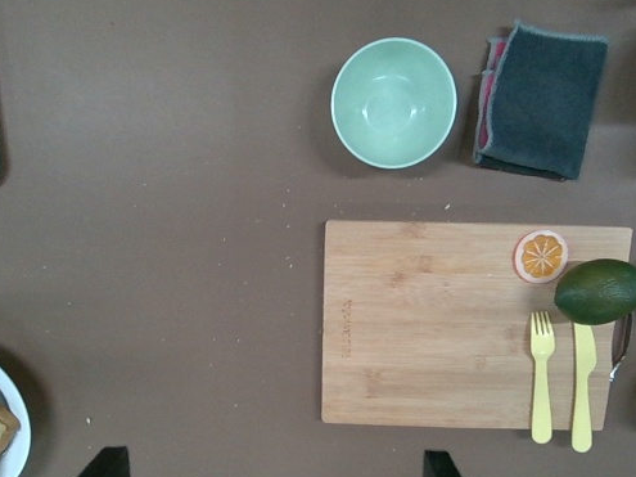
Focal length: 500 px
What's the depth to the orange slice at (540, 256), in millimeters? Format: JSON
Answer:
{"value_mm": 532}
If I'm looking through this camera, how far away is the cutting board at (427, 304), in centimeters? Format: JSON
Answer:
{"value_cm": 55.3}
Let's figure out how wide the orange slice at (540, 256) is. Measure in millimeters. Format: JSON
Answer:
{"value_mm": 56}
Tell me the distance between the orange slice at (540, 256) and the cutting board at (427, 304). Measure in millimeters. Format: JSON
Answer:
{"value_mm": 130}
